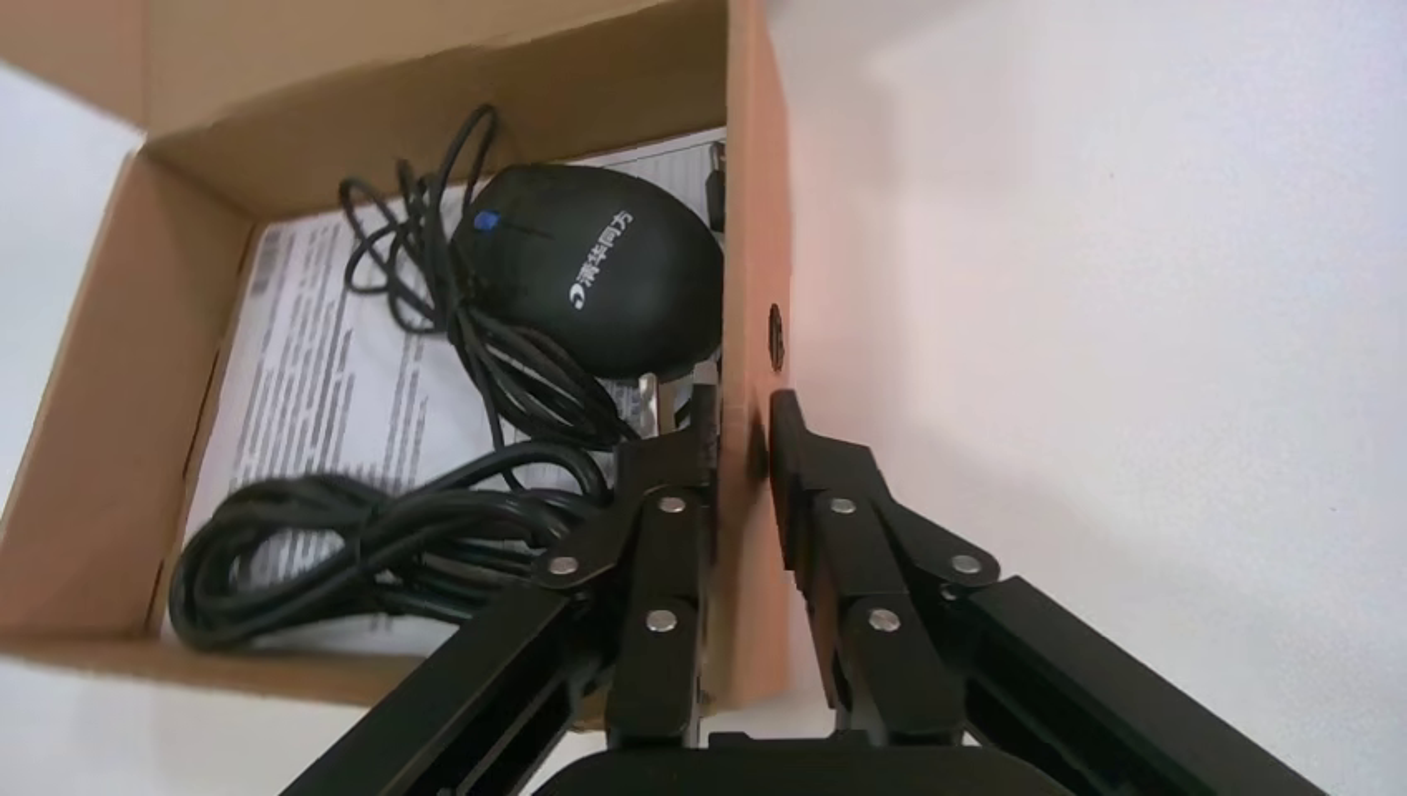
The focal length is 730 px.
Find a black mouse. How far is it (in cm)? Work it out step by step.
Position in the image: (593, 257)
Opposite edges: (554, 340), (650, 183)
Size in pixels = sqrt((650 - 554)**2 + (340 - 183)**2) = 184 px
Physical size ~ 5.2 cm
Distance from the camera = focal length * physical size / size in pixels = 730 * 5.2 / 184 = 20.6 cm
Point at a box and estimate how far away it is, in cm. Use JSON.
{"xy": [286, 92], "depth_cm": 23.8}
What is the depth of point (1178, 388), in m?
0.172
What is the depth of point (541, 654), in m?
0.088
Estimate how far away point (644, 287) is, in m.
0.192
